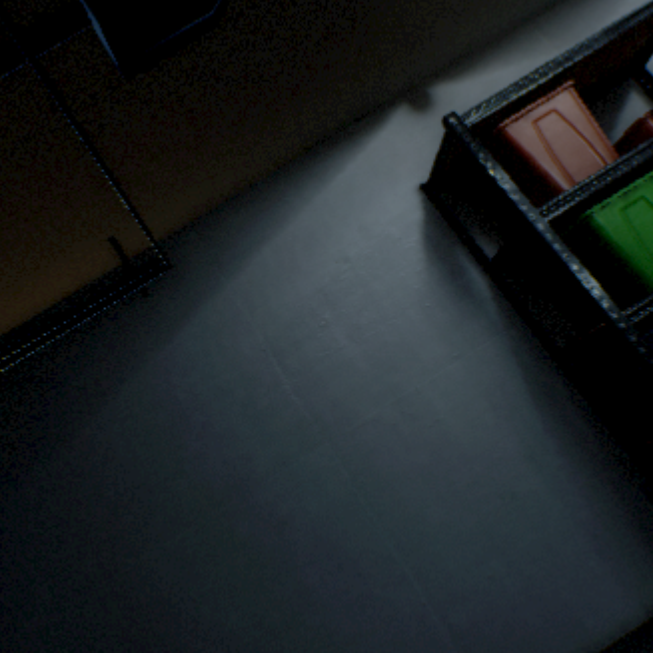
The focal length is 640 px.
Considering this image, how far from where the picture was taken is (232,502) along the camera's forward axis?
277 cm

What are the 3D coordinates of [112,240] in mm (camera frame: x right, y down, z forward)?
(-976, -384, 2770)

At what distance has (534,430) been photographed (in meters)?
2.88

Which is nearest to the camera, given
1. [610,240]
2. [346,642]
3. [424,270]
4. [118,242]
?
[610,240]

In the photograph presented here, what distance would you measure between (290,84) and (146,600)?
2.24 metres

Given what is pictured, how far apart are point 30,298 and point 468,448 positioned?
6.76 ft

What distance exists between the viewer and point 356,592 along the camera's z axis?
8.85 feet

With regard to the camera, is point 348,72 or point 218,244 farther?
point 218,244

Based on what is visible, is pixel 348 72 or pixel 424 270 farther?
pixel 424 270

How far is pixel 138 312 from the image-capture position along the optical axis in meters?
2.97

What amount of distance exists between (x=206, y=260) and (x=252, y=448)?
3.02 ft

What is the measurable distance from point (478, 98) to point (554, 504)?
6.33ft

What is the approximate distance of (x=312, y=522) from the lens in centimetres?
276

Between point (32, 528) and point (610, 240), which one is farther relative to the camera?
point (32, 528)

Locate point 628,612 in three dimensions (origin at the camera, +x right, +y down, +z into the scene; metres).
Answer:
(1.16, 1.13, 2.71)

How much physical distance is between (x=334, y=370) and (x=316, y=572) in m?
0.86

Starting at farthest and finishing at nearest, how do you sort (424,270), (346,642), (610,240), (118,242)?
(424,270) → (118,242) → (346,642) → (610,240)

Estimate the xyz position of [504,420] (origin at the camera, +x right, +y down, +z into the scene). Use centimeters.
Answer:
(74, 41, 289)

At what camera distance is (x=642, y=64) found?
3.23m

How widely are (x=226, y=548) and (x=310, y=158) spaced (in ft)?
6.15

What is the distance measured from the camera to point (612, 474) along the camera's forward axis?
9.33 feet

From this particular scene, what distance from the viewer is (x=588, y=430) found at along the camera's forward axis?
2.89 metres

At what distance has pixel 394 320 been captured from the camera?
2.98m
